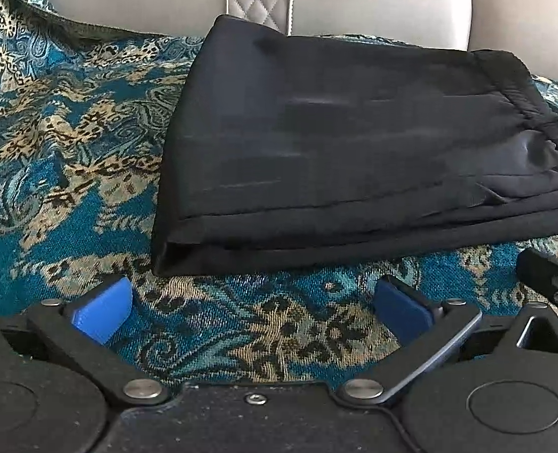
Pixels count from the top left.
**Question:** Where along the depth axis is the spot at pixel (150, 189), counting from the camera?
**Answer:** 0.198 metres

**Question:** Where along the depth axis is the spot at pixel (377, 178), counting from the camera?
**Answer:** 0.166 metres

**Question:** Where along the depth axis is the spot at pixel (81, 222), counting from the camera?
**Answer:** 0.176 metres

